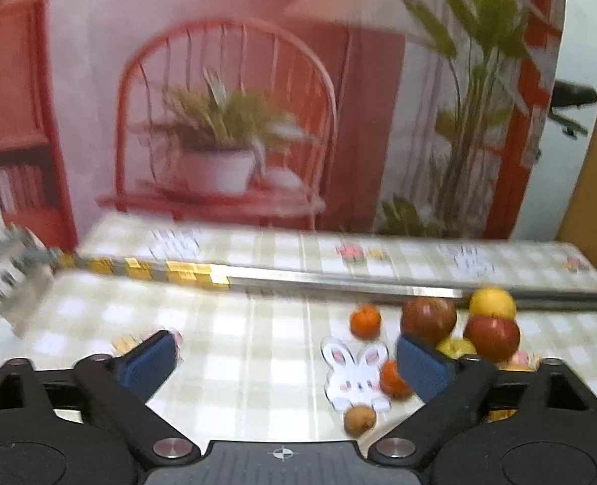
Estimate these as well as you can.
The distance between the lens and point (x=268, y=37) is 59 cm.
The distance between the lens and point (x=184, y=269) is 46 cm.
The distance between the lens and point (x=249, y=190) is 75 cm.
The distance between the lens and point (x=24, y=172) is 64 cm.
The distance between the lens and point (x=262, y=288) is 47 cm.
